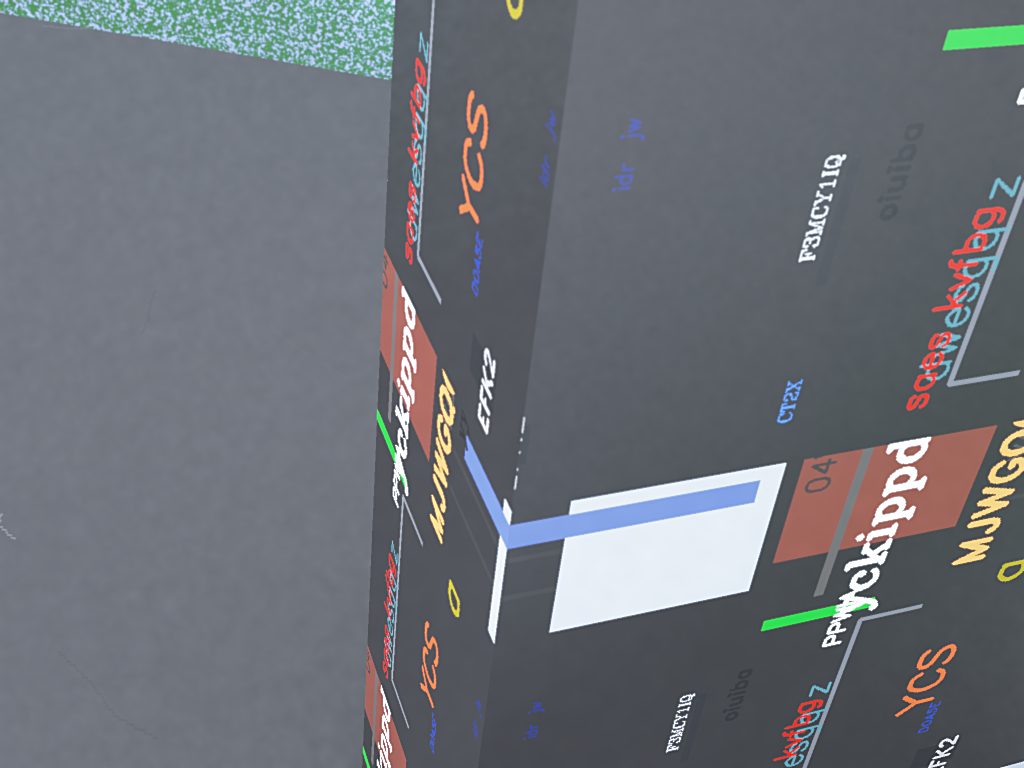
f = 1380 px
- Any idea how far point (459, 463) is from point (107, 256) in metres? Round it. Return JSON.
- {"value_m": 0.32}
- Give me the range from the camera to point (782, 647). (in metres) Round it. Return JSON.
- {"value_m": 0.22}
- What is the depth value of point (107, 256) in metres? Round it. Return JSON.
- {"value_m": 0.48}
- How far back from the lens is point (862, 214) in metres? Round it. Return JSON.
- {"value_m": 0.16}
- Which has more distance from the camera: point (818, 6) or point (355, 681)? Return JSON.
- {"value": "point (355, 681)"}
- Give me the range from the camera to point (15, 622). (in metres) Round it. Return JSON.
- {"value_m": 0.35}
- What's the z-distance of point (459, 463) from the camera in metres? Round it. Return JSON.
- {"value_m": 0.19}
